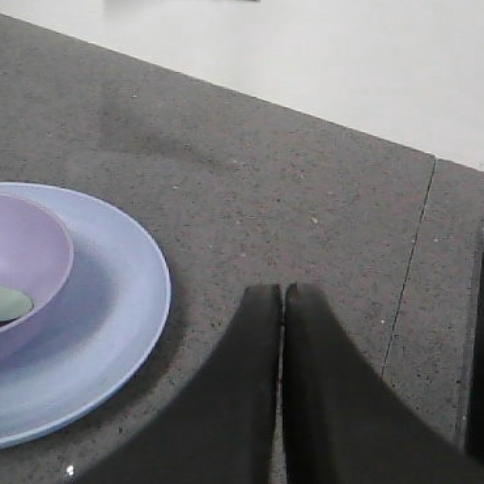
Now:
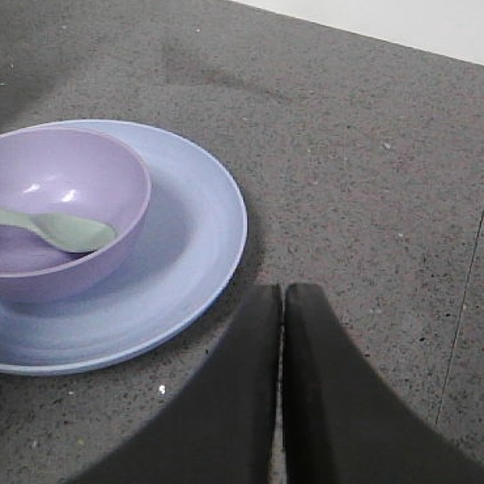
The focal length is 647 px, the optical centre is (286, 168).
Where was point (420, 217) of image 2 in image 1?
[343, 293]
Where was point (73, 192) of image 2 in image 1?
out of view
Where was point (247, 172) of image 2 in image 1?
[175, 241]
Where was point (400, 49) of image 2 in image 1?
[331, 126]
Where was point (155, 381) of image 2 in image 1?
[63, 461]
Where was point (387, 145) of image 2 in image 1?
[315, 220]
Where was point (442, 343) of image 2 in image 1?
hidden
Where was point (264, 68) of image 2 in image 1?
[198, 138]
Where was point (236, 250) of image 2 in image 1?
[158, 323]
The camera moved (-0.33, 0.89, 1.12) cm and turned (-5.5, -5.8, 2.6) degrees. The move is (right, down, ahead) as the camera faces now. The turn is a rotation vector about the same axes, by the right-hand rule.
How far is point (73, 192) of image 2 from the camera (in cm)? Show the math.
In image 1: out of view, so can't triangulate
Estimated depth ≈ 47.0 cm
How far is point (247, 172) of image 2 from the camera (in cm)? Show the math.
In image 1: (175, 241)
Lens distortion: small
Without the rotation = (175, 241) rotated by (5.5, 5.8, -2.6) degrees = (244, 181)
Parallax in y = 181 − 172 = 9 px, too small to triangulate
Estimated depth ≈ 52.3 cm
